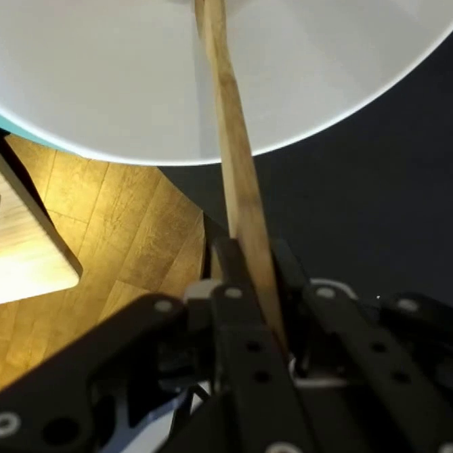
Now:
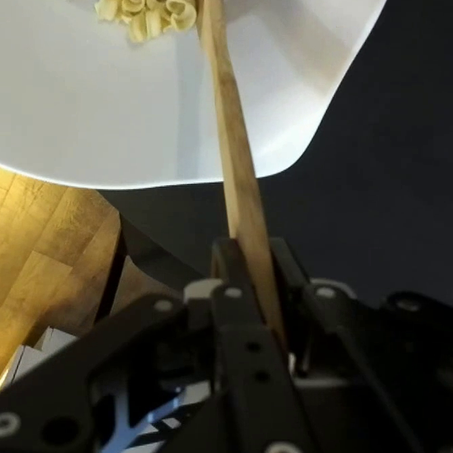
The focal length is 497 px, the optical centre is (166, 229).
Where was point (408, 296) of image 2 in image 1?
on the gripper
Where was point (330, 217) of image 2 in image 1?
[451, 203]
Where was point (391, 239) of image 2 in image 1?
out of view
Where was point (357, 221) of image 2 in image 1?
out of view
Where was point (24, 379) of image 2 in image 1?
on the gripper
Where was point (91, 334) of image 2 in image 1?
on the gripper
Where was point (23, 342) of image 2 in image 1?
hidden
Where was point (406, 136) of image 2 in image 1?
out of view
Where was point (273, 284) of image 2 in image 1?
on the gripper
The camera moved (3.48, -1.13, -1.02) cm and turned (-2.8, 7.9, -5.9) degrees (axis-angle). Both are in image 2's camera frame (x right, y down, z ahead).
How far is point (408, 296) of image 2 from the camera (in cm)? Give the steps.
Same point in image 1: it moves with the camera, so can't triangulate
Estimated depth: about 12.4 cm
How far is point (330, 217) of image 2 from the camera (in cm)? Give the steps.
Same point in image 1: (451, 203)
Lens distortion: small
Corrected for the turn = (451, 203) rotated by (2.8, -7.9, 5.9) degrees = (369, 205)
Shift in x = 369 - 330 = 39 px
Pixels from centre = 369 - 166 = 203 px
Depth = (focal length * move right - pixels from centre * move ahead) / shift = (497 * 3.48 - 203 * (-1.02)) / 39 = (1729.56 - (-207.06)) / 39 = 1936.62 / 39 = 49.7 cm
